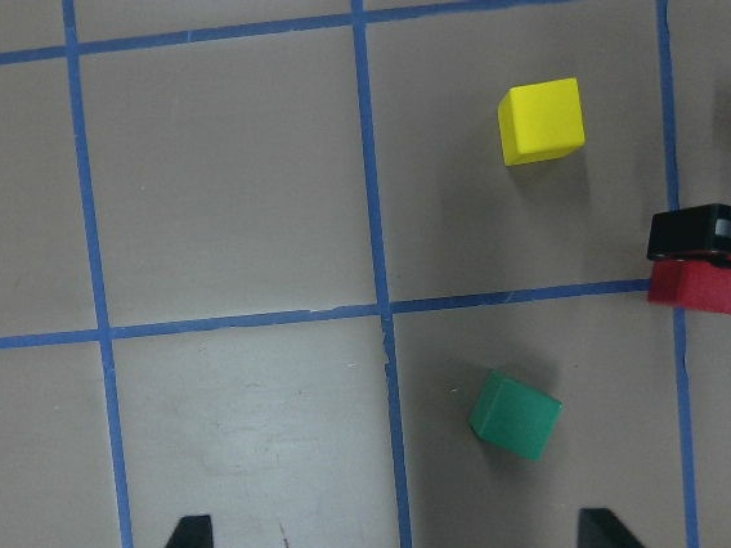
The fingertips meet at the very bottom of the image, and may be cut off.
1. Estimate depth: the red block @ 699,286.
437 mm
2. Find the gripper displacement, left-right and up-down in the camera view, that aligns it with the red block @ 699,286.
246 mm to the right and 44 mm up
